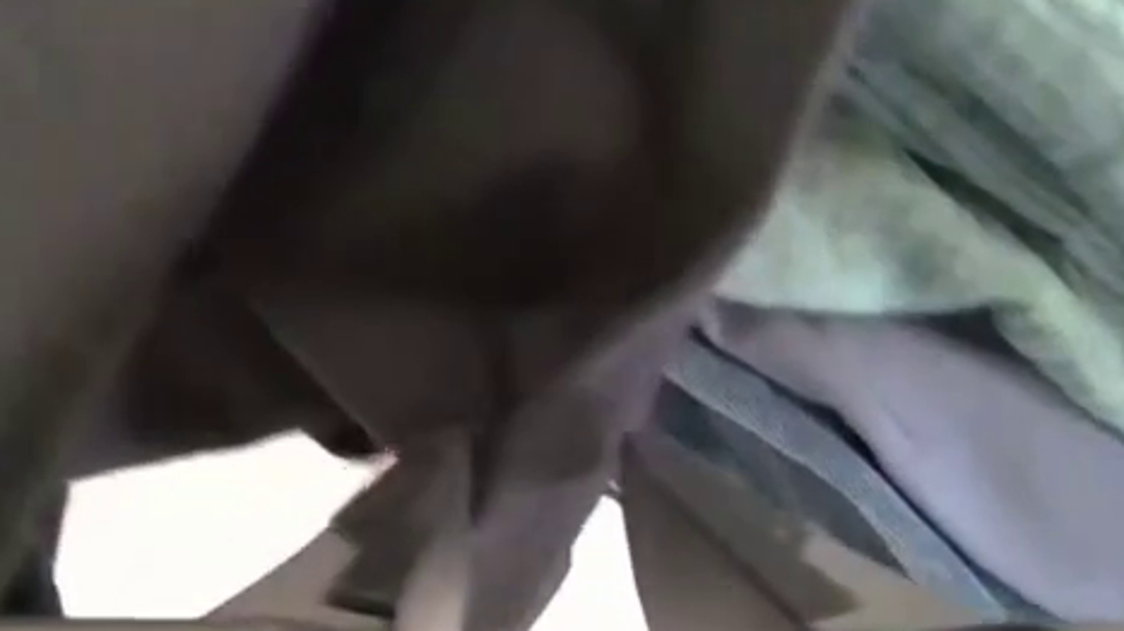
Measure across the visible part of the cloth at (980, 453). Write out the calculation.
Physical size ≈ 3.5 cm
Edges: (937, 524), (1028, 377)
Size in pixels = √((1028 − 937)² + (524 − 377)²) = 173 px
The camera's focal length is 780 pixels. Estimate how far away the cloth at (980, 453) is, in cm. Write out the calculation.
Depth = focal length × physical size ÷ size in pixels = 780 × 3.5 ÷ 173 = 15.8 cm
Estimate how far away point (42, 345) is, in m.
0.090
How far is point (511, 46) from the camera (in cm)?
10.9
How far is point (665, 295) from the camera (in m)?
0.106
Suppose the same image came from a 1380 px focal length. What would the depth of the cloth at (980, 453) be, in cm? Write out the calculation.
Depth = focal length × physical size ÷ size in pixels = 1380 × 3.5 ÷ 173 = 27.9 cm
